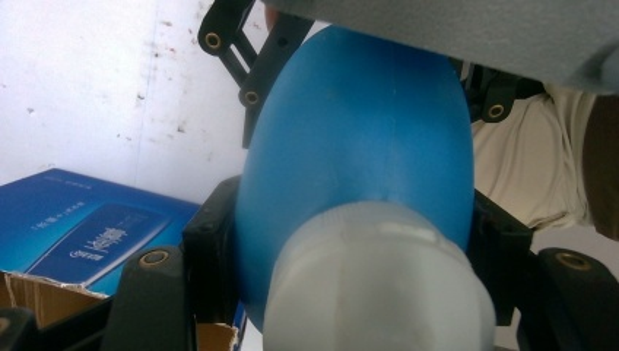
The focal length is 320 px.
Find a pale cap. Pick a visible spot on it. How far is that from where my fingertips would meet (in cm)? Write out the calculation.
Where the fingertips would meet: pixel (338, 194), depth ≈ 11.2 cm
Pale cap: pixel (373, 285), depth ≈ 5.1 cm
Forward = object depth - fingertip depth = 5.1 - 11.2 = -6.1 cm
Right of the fingertips ≈ 0.0 cm
Down from the fingertips ≈ 1.1 cm
Straight-line distance = √(forward² + right² + down²) = √((-6.1)² + 0.0² + 1.1²) = 6.2 cm
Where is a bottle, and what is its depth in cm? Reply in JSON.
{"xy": [358, 160], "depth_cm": 7.0}
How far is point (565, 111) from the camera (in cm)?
46.4
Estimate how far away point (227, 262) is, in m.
0.079
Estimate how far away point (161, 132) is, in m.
0.342
